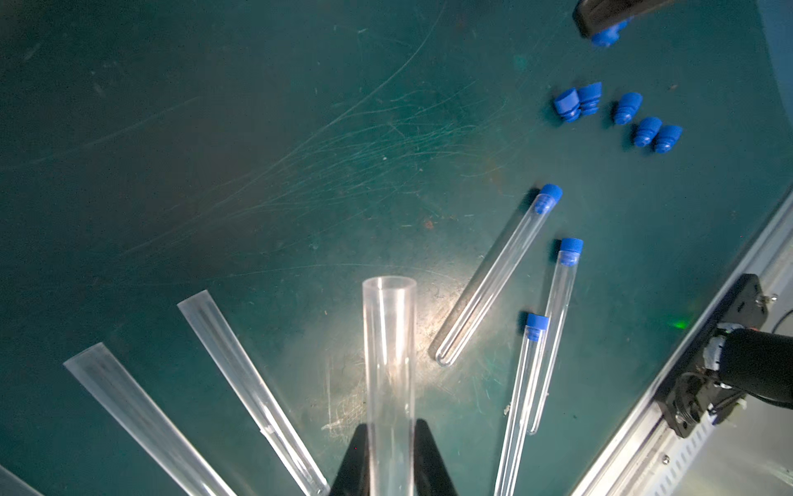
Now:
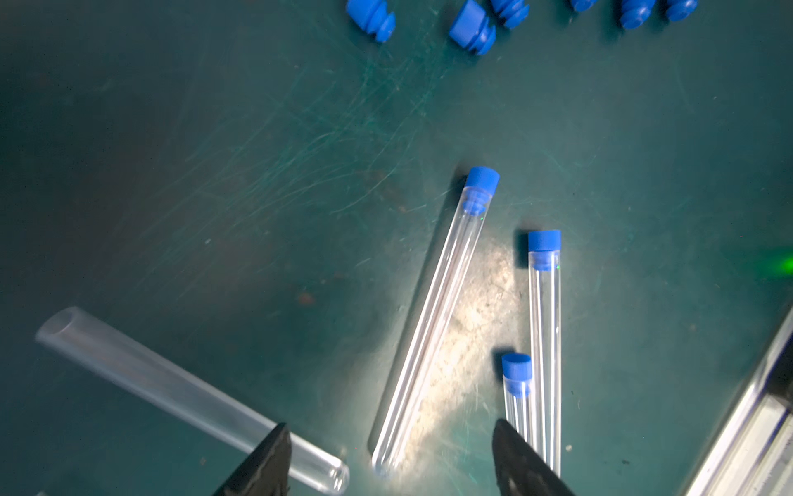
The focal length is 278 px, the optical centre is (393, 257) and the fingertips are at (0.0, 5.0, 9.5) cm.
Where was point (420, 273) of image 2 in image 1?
[496, 239]
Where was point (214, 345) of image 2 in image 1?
[363, 230]
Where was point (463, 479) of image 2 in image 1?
[482, 392]
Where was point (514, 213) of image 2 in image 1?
[557, 223]
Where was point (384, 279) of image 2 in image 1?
[477, 232]
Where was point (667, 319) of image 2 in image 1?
[616, 328]
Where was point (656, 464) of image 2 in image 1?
[590, 425]
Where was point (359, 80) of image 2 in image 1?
[500, 103]
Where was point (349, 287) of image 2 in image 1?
[456, 228]
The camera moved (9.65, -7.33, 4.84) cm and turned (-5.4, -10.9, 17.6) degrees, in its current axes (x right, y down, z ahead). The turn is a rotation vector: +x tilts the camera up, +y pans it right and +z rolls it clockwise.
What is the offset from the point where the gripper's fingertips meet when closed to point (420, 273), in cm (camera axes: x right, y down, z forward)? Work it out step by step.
Match in image 1: (496, 239)
Lens distortion: small
With the camera's turn undone = (496, 239) rotated by (5.4, 10.9, -17.6) degrees = (547, 167)
Parallax in x = 547 - 420 = 127 px
Pixels from centre = 547 - 393 = 154 px
Depth = (focal length * move right - pixels from centre * move ahead) / parallax = (278 * 9.65 - 154 * 4.84) / 127 = (2682.7 - 745.36) / 127 = 1937.34 / 127 = 15.3 cm
Right of the camera = (x - centre x) * depth / focal length = (420 - 393) * 15.3 / 278 = 1.5 cm
Down from the camera = (y - centre y) * depth / focal length = (273 - 257) * 15.3 / 278 = 0.9 cm
Offset = (right, down, depth) - fingertips = (1.5, 0.9, 15.3) - (0.0, 5.0, 9.5) = (1.5, -4.1, 5.8) cm
Between the fingers? no
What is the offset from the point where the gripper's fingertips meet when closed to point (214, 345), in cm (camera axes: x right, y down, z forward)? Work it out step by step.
Match in image 1: (363, 230)
Lens distortion: small
With the camera's turn undone = (363, 230) rotated by (5.4, 10.9, -17.6) degrees = (404, 206)
Parallax in x = 404 - 214 = 190 px
Pixels from centre = 404 - 393 = 11 px
Depth = (focal length * move right - pixels from centre * move ahead) / parallax = (278 * 9.65 - 11 * 4.84) / 190 = (2682.7 - 53.24) / 190 = 2629.46 / 190 = 13.8 cm
Right of the camera ≈ -8.9 cm
Down from the camera ≈ 4.1 cm
Offset = (right, down, depth) - fingertips = (-8.9, 4.1, 13.8) - (0.0, 5.0, 9.5) = (-8.9, -0.9, 4.3) cm
Between the fingers? no
